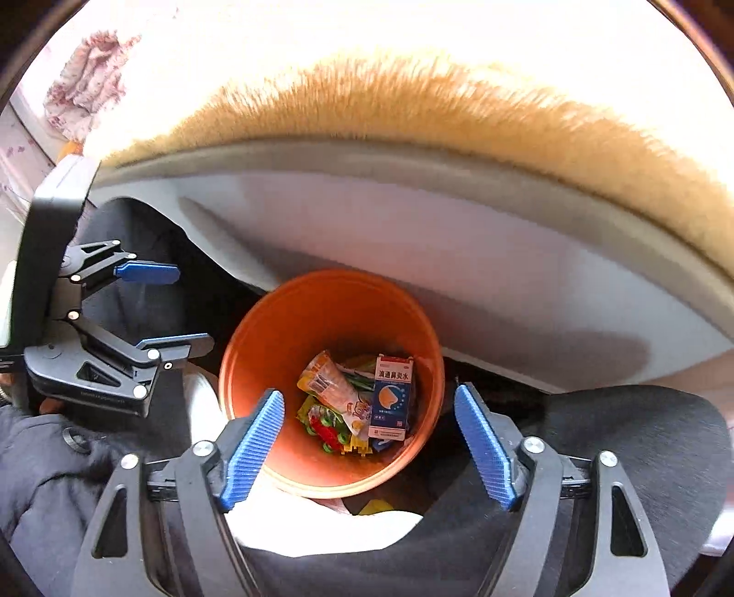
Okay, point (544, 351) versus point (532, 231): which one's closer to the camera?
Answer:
Point (532, 231)
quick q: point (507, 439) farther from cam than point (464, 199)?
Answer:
No
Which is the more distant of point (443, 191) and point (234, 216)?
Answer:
Point (234, 216)
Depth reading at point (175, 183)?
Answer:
Around 255 millimetres
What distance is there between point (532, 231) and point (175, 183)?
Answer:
Around 369 millimetres
